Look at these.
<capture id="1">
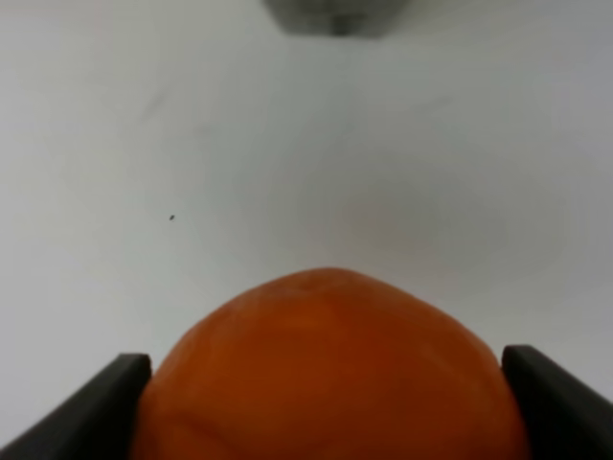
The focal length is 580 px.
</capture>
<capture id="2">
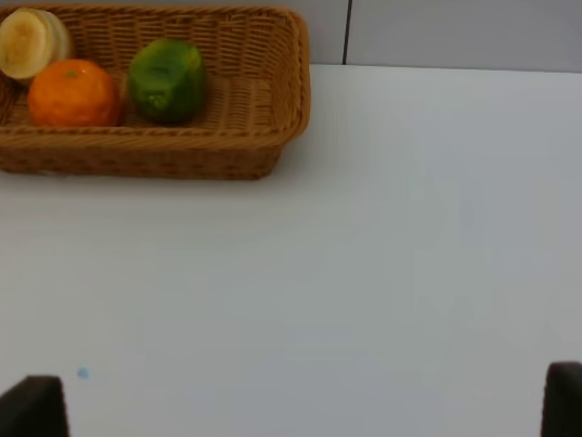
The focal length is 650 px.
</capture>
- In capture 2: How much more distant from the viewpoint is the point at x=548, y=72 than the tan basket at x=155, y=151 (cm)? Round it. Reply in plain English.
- Measured from the camera, the point at x=548, y=72 sits behind the tan basket at x=155, y=151 by 19 cm.
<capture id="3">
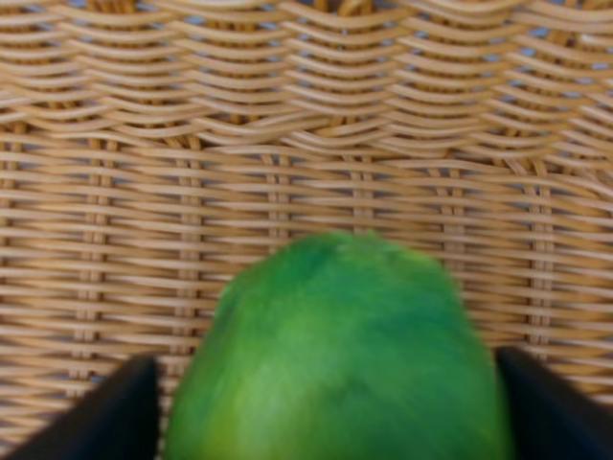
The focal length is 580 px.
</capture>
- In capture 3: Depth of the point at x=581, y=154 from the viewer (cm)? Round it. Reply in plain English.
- The point at x=581, y=154 has a depth from the camera of 18 cm.
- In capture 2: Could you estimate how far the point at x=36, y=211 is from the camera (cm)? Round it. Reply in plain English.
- The distance from the camera to the point at x=36, y=211 is 53 cm.
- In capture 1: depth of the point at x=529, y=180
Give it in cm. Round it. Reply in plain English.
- By my estimate, the point at x=529, y=180 is 19 cm from the camera.
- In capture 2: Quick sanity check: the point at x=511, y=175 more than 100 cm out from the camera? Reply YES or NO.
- NO
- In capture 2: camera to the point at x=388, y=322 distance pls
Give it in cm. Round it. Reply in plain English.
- By my estimate, the point at x=388, y=322 is 46 cm from the camera.
